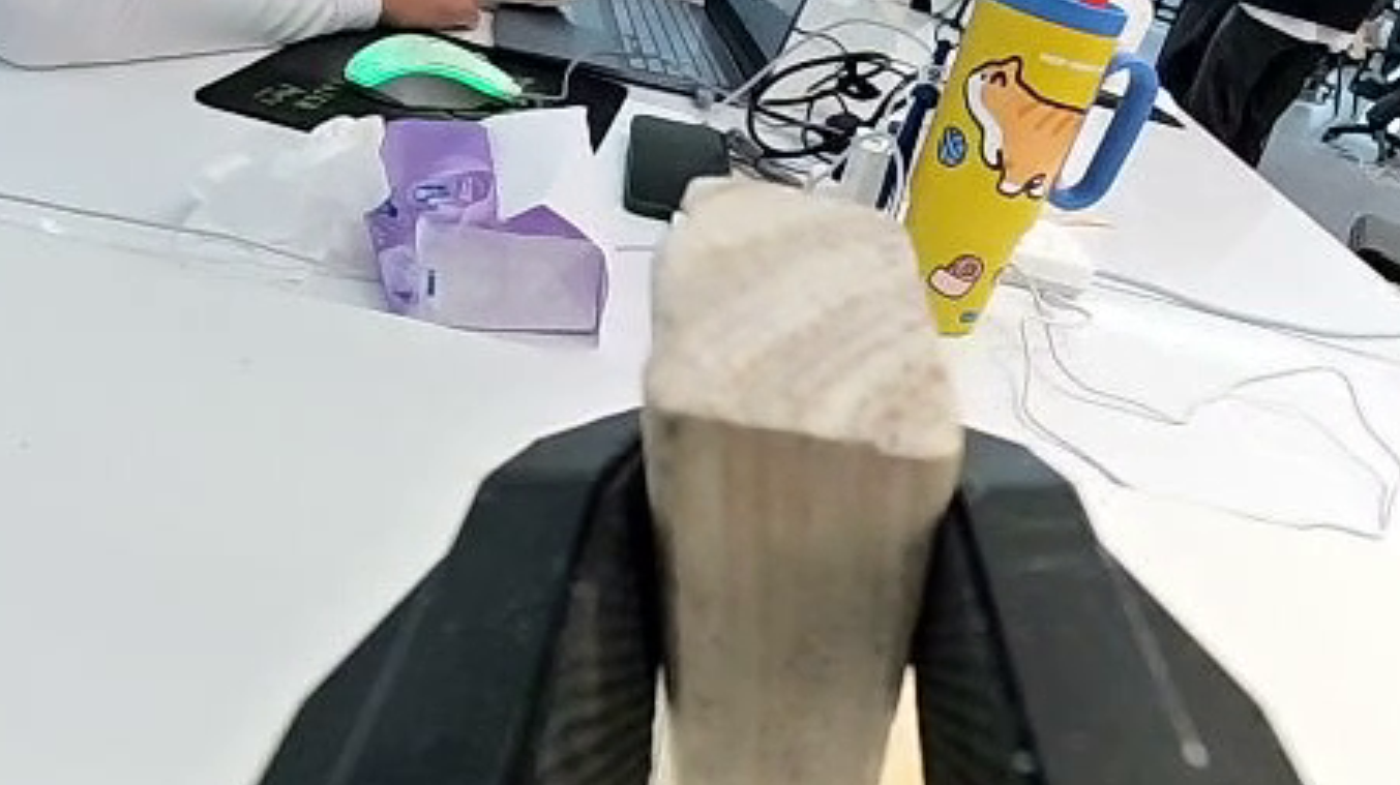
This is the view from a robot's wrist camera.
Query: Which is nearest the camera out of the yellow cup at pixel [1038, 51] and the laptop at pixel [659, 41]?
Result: The yellow cup.
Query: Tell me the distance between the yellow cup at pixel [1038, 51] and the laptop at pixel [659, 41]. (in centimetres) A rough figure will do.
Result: 57 centimetres.
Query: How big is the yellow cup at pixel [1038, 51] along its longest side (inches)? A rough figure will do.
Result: 8 inches.
